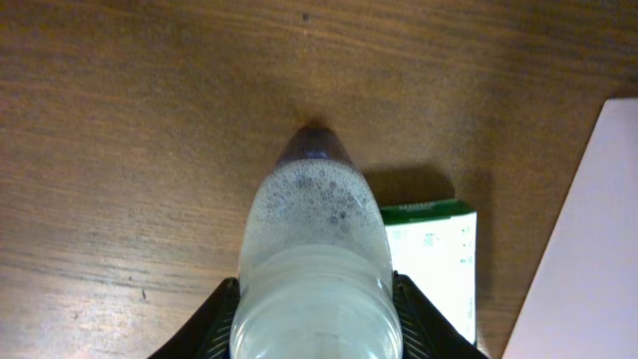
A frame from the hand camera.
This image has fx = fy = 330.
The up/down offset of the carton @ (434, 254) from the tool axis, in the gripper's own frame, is 4.0 cm down.
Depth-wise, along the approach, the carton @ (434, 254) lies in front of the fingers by 6.7 cm.
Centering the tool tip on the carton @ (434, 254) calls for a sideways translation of 6.1 cm to the right.
